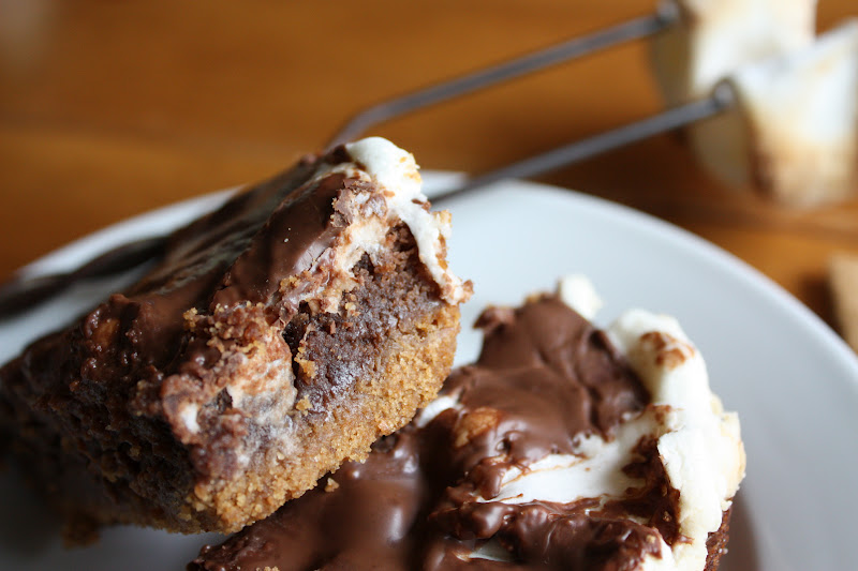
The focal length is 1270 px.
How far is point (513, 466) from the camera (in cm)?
14.6
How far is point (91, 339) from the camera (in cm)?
14.1
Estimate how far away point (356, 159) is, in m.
0.148
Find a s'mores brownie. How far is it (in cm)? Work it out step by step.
Position in the image: (531, 460)
Opposite edges: (188, 567), (728, 412)
Size in the image = √((728 − 188)² + (567 − 412)²) = 562 px
True size ≈ 6.5 cm
Distance from the camera = focal length × true size / size in the image = 1270 × 6.5 / 562 = 14.7 cm
